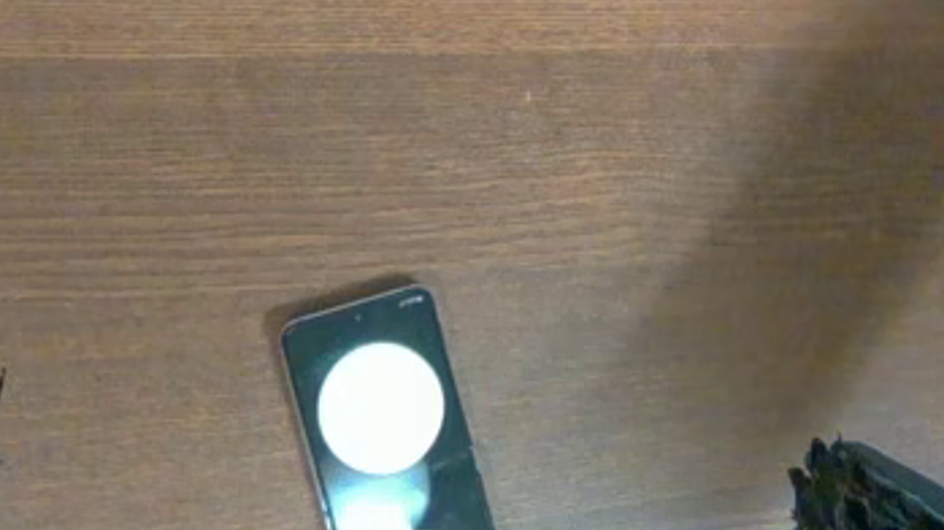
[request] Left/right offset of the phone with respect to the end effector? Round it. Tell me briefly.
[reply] About 1 cm to the left.
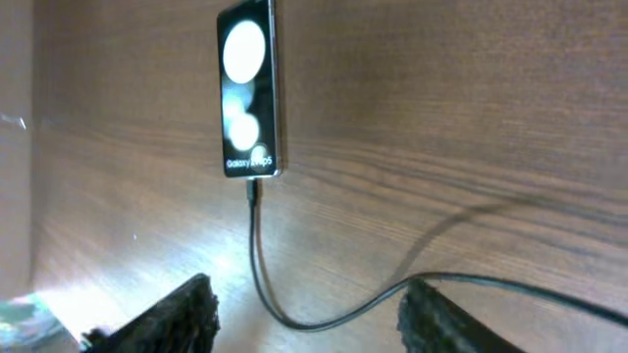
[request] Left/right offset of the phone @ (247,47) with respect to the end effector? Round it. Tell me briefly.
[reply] About 6 cm to the left.
